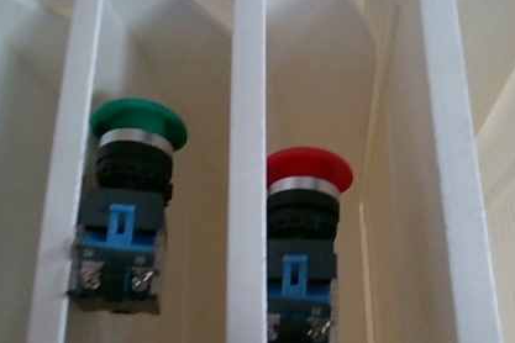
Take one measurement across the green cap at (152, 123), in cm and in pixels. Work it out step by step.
True span: about 3.5 cm
Edge pixels: (94, 113), (185, 129)
Span in pixels = sqrt((185 - 94)^2 + (129 - 113)^2) = 92 px
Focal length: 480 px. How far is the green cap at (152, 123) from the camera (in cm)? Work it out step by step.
Distance from the camera = focal length * true span / span in pixels = 480 * 3.5 / 92 = 18.3 cm
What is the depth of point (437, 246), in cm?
15.1
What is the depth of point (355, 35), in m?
0.229
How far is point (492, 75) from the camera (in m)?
0.249
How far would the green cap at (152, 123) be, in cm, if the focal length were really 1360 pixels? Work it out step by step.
Distance from the camera = focal length * true span / span in pixels = 1360 * 3.5 / 92 = 51.7 cm
